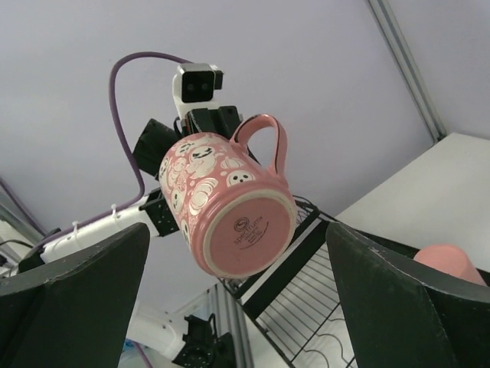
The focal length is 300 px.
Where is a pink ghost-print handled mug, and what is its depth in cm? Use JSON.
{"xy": [232, 205], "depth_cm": 19.8}
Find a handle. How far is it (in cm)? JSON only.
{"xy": [259, 122], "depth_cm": 27.8}
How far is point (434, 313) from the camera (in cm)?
6.8
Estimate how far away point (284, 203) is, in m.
0.217
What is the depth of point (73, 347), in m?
0.083
